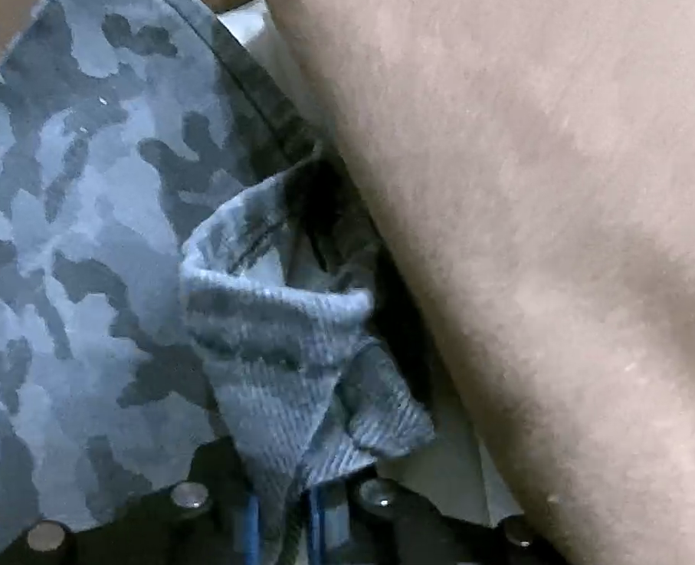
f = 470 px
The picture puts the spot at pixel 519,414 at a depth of 7.0 centimeters.
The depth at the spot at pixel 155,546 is 6.2 centimeters.
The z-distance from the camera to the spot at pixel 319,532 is 7.6 centimeters.
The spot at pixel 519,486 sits 7.3 centimeters from the camera.
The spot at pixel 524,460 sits 7.0 centimeters from the camera.
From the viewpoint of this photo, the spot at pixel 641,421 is 5.5 centimeters away.
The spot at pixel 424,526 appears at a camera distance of 7.3 centimeters.
